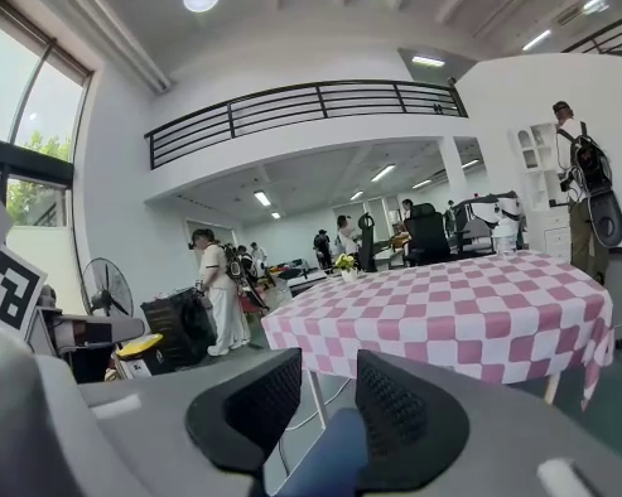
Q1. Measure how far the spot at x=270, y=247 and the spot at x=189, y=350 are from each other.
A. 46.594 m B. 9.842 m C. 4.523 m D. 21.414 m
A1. C.

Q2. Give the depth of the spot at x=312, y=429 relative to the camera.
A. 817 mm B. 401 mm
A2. A.

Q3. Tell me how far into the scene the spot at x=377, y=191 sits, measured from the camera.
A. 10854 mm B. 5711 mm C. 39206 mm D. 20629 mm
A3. B.

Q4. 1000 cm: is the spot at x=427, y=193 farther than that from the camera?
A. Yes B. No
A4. B.

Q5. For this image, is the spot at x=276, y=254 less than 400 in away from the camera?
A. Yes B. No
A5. A.

